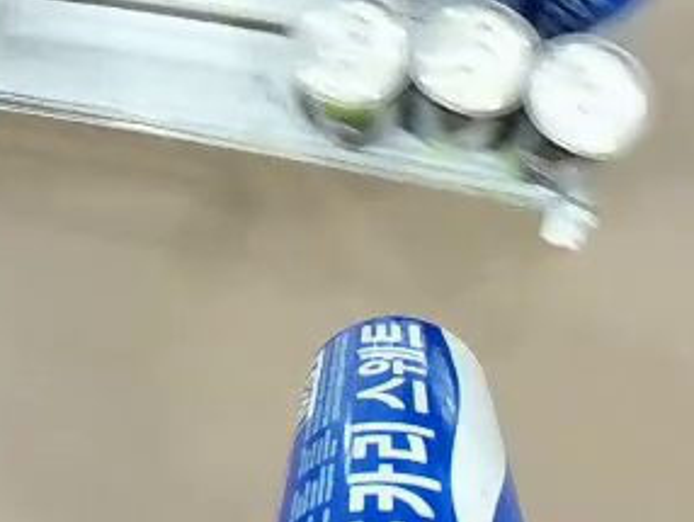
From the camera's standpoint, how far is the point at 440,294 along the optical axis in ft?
1.567

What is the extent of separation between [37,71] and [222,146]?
126 mm

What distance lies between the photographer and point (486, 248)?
18.81 inches

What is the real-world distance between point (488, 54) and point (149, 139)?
0.220 m

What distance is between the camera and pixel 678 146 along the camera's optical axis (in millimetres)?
475

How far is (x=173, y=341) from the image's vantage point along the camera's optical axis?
0.485 m

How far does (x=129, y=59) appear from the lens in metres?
0.491

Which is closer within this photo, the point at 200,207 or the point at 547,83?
the point at 547,83

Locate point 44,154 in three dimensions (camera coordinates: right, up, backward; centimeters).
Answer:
(-18.0, 6.5, -49.6)

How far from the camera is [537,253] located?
47.6 cm

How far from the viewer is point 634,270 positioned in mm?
472

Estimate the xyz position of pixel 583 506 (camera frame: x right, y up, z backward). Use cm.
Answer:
(13.3, -13.8, -46.7)

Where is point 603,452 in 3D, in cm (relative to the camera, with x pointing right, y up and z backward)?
(14.4, -10.7, -46.8)

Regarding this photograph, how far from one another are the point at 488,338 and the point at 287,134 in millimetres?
159

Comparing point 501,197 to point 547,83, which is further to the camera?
point 501,197

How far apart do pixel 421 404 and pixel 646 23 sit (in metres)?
0.395

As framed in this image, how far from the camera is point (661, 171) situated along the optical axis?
1.557ft

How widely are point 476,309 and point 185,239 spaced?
0.550 feet

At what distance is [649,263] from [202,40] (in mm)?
285

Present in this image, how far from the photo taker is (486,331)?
475mm
